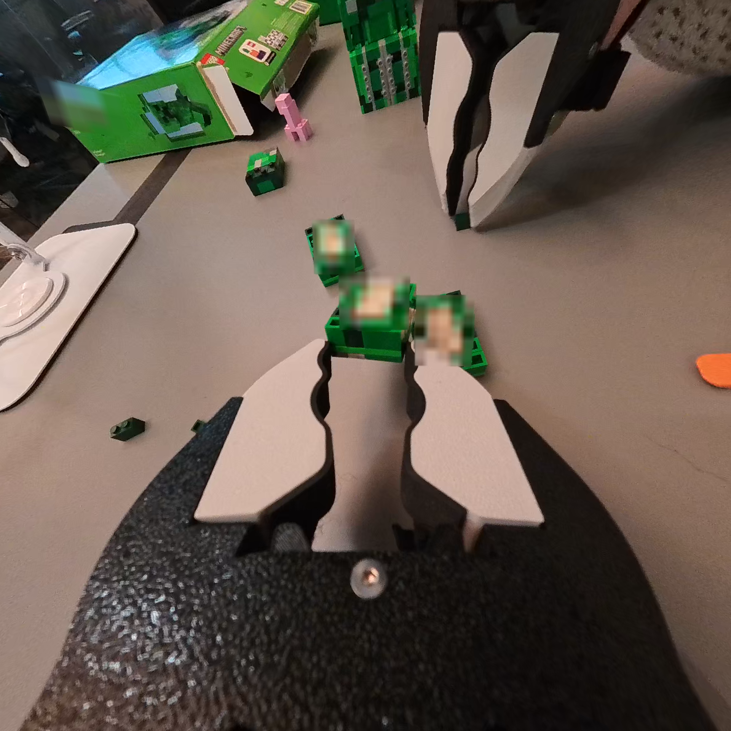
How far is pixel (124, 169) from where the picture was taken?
about 44.4 centimeters

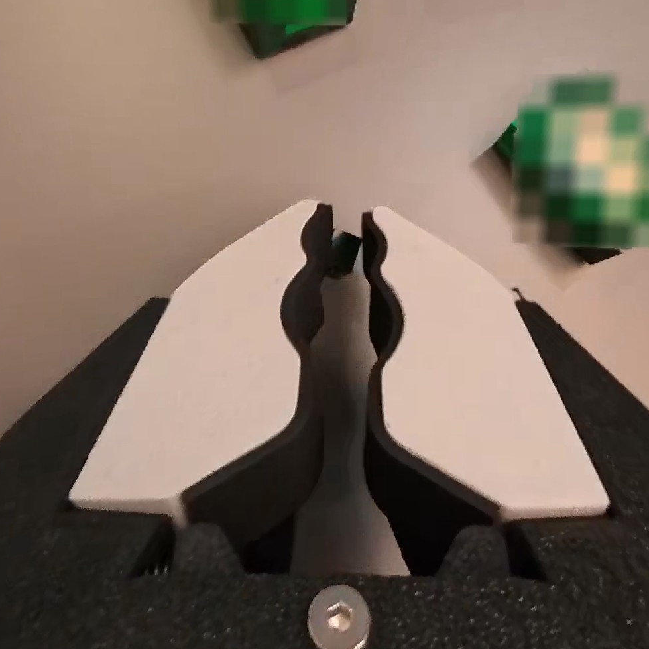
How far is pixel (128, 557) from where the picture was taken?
about 6.3 centimeters

